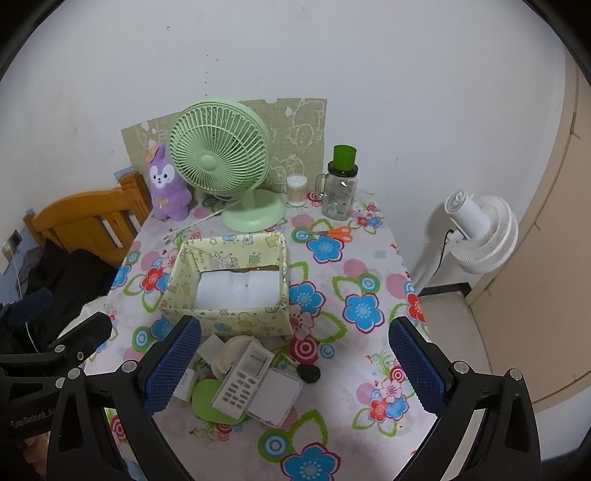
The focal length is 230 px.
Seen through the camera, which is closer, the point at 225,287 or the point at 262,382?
the point at 262,382

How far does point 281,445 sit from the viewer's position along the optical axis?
0.25 meters

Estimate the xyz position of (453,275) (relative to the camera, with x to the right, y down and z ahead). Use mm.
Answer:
(967, 136, 1127)

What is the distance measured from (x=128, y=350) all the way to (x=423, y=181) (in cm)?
94.4

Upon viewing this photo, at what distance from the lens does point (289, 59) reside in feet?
1.30

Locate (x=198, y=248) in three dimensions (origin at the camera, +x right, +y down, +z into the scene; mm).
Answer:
(-184, -10, 412)

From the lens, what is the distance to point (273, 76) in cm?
42.9

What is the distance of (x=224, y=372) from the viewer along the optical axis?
11.75 inches

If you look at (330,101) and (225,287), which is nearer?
(225,287)

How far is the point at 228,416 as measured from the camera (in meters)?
0.27

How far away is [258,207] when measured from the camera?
0.59 metres

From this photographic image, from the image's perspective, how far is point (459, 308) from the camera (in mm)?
1163

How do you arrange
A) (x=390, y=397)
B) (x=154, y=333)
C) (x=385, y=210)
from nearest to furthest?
(x=390, y=397)
(x=154, y=333)
(x=385, y=210)

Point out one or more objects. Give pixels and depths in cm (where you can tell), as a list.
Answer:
- flat white square case [275, 392]: 28.7 cm
- green oval lid [207, 399]
- white remote control [243, 375]: 29.2 cm

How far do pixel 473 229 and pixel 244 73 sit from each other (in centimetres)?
79.2

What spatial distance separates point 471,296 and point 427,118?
116.4 centimetres

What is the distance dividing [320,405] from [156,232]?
596 mm

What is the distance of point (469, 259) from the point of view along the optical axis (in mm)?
572
